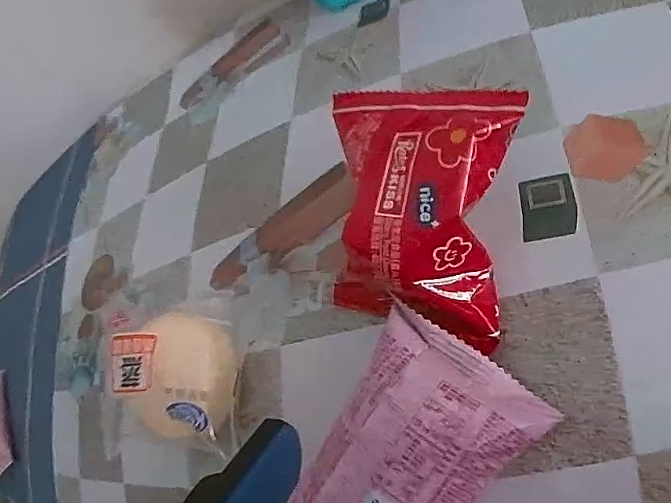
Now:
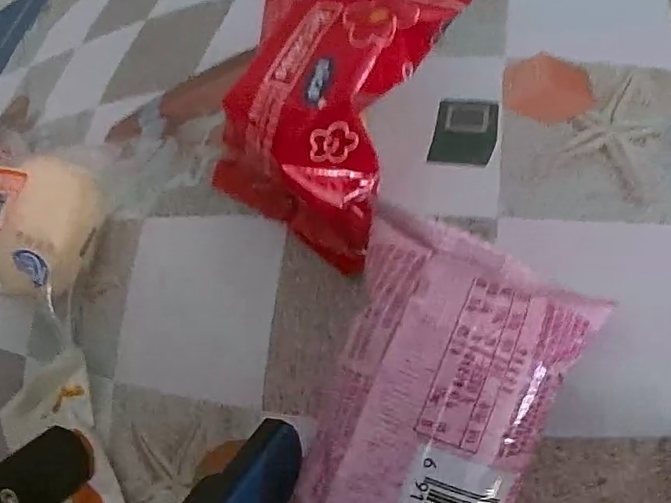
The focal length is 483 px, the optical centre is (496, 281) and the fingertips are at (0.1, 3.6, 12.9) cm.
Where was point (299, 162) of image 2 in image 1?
[427, 276]
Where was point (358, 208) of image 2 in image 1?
[486, 300]
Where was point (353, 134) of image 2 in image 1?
[466, 241]
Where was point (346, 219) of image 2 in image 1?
[478, 312]
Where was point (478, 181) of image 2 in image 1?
[572, 248]
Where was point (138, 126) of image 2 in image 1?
[241, 265]
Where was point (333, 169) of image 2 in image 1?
[457, 274]
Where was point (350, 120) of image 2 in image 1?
[462, 231]
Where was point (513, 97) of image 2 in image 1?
[579, 165]
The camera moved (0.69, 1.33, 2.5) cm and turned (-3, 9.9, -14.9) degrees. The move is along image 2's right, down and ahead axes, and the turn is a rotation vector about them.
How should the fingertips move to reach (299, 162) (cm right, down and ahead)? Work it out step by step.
In image 1: (427, 276)
Lens distortion: too large to triangulate
Depth ~ 11.2 cm
Right of the camera ~ -5.0 cm
Down from the camera ~ -3.0 cm
From the fingertips = (right, down, depth) - fingertips = (-5.0, -3.0, 11.2) - (0.1, 3.6, 12.9) = (-5.1, -6.6, -1.7) cm
Is that point where the fingertips would close? no
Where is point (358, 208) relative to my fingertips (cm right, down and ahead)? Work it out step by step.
In image 1: (486, 300)
Lens distortion: small
With the camera's turn undone = (486, 300) rotated by (3, -9.9, 14.9) degrees = (401, 261)
Parallax in y = 261 - 208 = 53 px
Pixels from centre = 261 - 281 = -20 px
Depth = (focal length * move down - pixels from centre * move ahead) / parallax = (483 * 1.33 - (-20) * 2.5) / 53 = (642.39 - (-50)) / 53 = 692.39 / 53 = 13.1 cm
Right of the camera ~ -3.9 cm
Down from the camera ~ -2.1 cm
From the fingertips = (right, down, depth) - fingertips = (-3.9, -2.1, 13.1) - (0.1, 3.6, 12.9) = (-4.0, -5.7, 0.2) cm
Is that point where the fingertips would close? no
